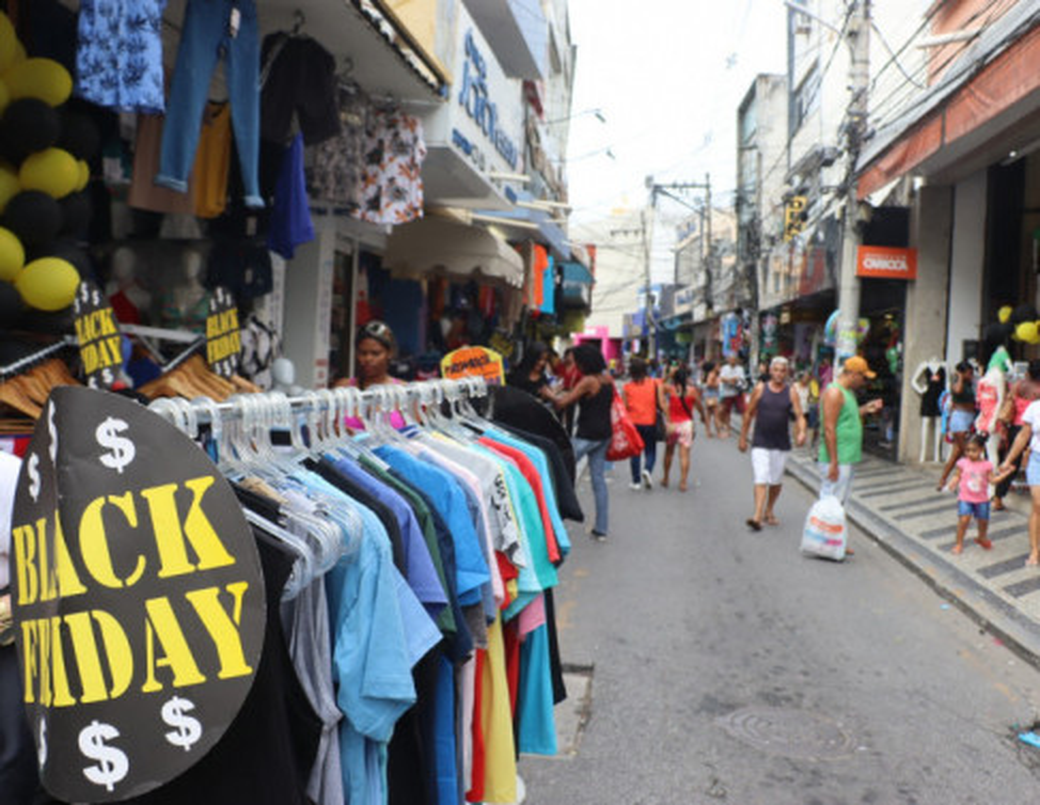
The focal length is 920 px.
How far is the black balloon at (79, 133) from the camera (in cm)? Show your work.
Endpoints: (80, 111), (80, 159)
True size ≈ 24.2 cm
Apparent size = 159 − 111 = 48 px
Depth = focal length × true size ÷ apparent size = 920 × 24.2 ÷ 48 = 463.8 cm
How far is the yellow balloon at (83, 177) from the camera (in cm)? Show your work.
Endpoints: (82, 160), (79, 191)
True size ≈ 15.9 cm
Apparent size = √((82 − 79)² + (191 − 160)²) = 31 px
Depth = focal length × true size ÷ apparent size = 920 × 15.9 ÷ 31 = 471.9 cm
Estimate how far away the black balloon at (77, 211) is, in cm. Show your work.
Endpoints: (75, 192), (75, 236)
True size ≈ 22.2 cm
Apparent size = 236 − 192 = 44 px
Depth = focal length × true size ÷ apparent size = 920 × 22.2 ÷ 44 = 464.2 cm
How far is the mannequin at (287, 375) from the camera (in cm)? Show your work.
Endpoints: (286, 357), (286, 395)
True size ≈ 29.7 cm
Apparent size = 395 − 357 = 38 px
Depth = focal length × true size ÷ apparent size = 920 × 29.7 ÷ 38 = 719.1 cm
